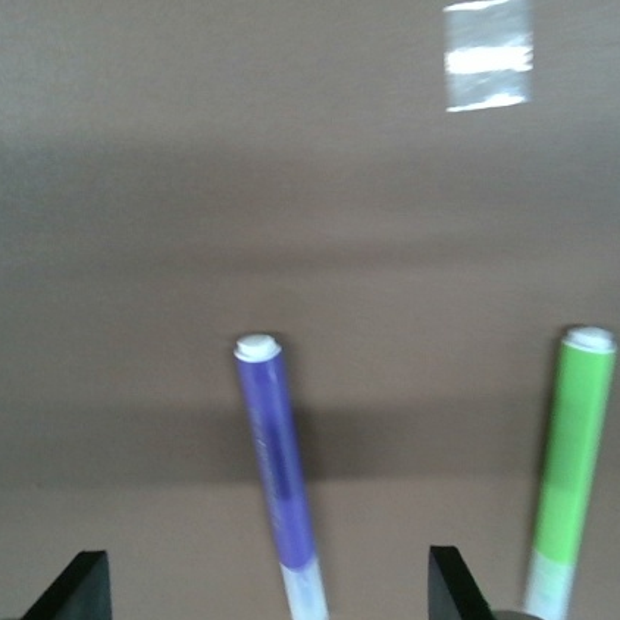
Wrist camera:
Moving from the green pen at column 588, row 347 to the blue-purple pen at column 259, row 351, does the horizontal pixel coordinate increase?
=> no
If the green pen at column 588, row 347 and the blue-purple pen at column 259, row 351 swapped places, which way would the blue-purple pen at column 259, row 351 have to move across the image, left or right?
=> right
